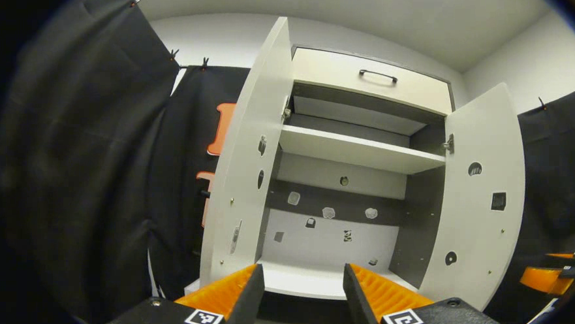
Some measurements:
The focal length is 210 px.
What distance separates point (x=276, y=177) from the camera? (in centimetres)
Around 73.9 centimetres
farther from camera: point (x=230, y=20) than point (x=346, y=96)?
Yes
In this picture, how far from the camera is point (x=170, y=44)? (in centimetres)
Around 169.7 centimetres
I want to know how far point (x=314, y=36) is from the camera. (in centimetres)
Around 170.9 centimetres
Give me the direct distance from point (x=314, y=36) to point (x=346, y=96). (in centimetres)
Around 165.0 centimetres
